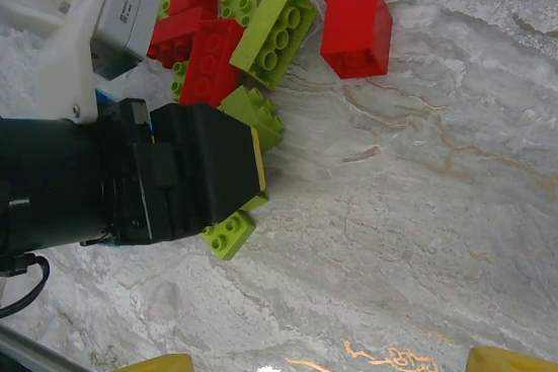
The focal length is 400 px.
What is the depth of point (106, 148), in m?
0.17
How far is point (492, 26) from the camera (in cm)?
22.1
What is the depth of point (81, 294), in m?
0.34
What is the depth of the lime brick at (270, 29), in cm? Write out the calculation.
Real span ~ 3.6 cm
Opposite edges: (252, 19), (299, 45)
Span in the image = sqrt((299 - 252)**2 + (45 - 19)**2) = 54 px
Depth = focal length * real span / span in the image = 400 * 3.6 / 54 = 26.7 cm
